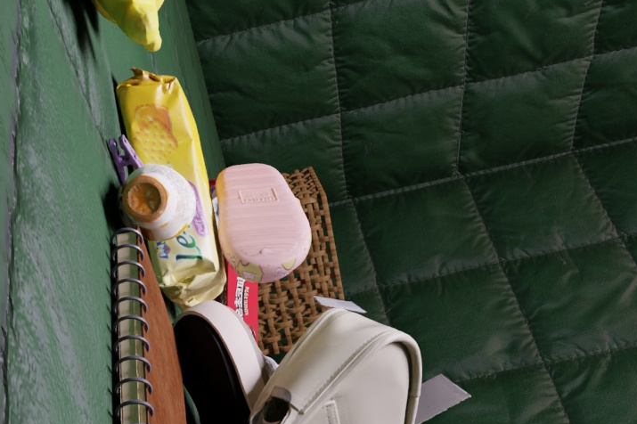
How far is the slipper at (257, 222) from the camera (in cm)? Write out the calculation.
Opposite edges: (263, 163), (263, 282)
Physical size across the view ≈ 12.7 cm
Size in pixels = 282 - 163 = 119 px
Focal length ≈ 820 px
Distance = focal length * physical size / size in pixels = 820 * 12.7 / 119 = 87.5 cm
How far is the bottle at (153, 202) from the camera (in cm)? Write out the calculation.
Opposite edges: (158, 164), (158, 241)
Physical size across the view ≈ 6.3 cm
Size in pixels = 241 - 164 = 77 px
Distance = focal length * physical size / size in pixels = 820 * 6.3 / 77 = 67.1 cm
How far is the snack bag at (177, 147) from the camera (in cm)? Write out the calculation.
Opposite edges: (140, 68), (192, 305)
Physical size across the view ≈ 25.3 cm
Size in pixels = sqrt((192 - 140)^2 + (305 - 68)^2) = 243 px
Distance = focal length * physical size / size in pixels = 820 * 25.3 / 243 = 85.4 cm
